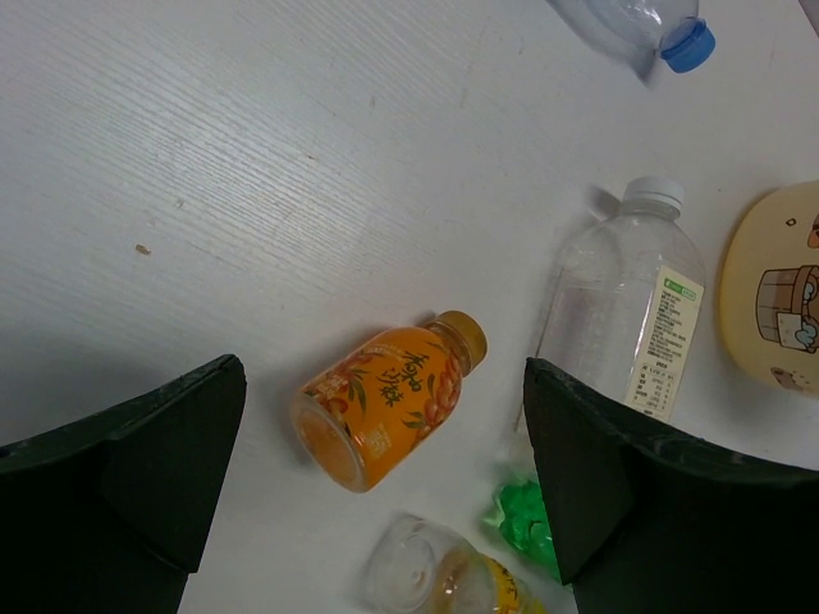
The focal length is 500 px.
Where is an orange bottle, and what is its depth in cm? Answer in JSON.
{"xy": [360, 416], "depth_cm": 23.9}
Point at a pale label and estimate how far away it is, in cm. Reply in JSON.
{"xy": [678, 297], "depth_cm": 32.5}
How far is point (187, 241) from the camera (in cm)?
25.7
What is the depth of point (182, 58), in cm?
24.6
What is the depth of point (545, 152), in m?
0.36
